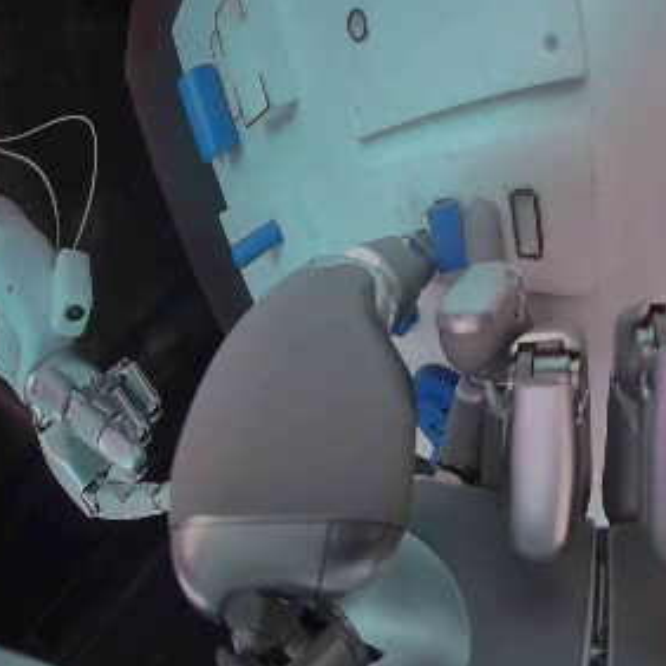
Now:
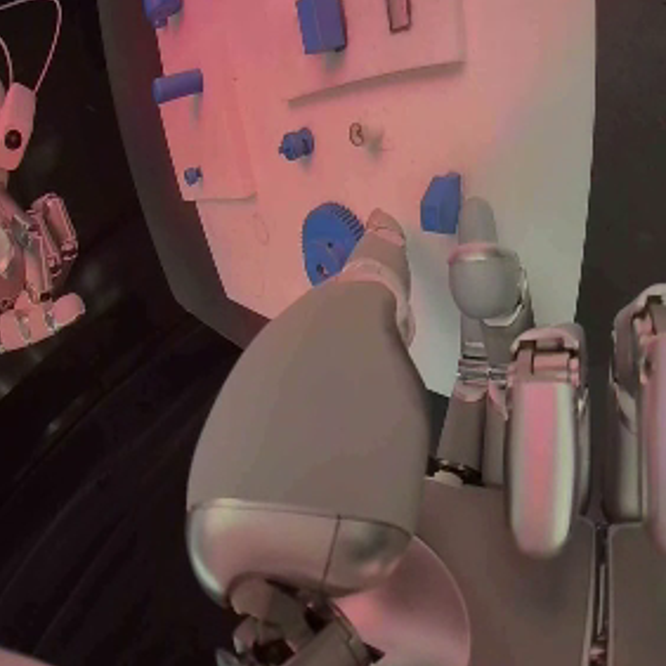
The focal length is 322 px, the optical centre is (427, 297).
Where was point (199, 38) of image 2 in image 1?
[269, 190]
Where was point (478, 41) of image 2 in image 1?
[609, 273]
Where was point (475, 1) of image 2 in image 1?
[610, 235]
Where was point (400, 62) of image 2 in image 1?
[528, 285]
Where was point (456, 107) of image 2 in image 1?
[582, 325]
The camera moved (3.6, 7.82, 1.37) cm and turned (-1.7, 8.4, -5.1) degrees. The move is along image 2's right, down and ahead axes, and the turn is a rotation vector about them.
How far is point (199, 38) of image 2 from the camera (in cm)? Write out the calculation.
Same point in image 1: (269, 190)
Lens distortion: too large to triangulate
Depth by eye ≈ 19.0 cm
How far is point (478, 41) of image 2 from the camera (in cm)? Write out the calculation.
Same point in image 1: (609, 273)
Lens distortion: too large to triangulate
Depth by eye ≈ 11.5 cm
